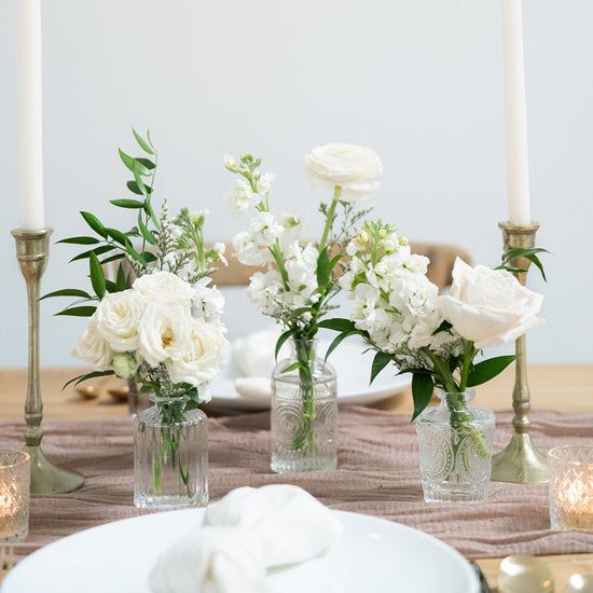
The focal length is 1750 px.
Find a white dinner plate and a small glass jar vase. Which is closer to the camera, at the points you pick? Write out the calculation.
White dinner plate: pixel (345, 372), depth ~ 204.2 cm
Small glass jar vase: pixel (304, 412), depth ~ 169.4 cm
Depths: 169.4 < 204.2
Closer to the camera: small glass jar vase
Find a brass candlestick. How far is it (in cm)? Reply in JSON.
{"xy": [33, 401], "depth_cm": 168.9}
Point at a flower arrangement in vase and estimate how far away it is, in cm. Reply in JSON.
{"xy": [154, 331], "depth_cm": 150.0}
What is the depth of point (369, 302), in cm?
157.5
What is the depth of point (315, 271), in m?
1.651
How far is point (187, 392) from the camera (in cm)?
157.4
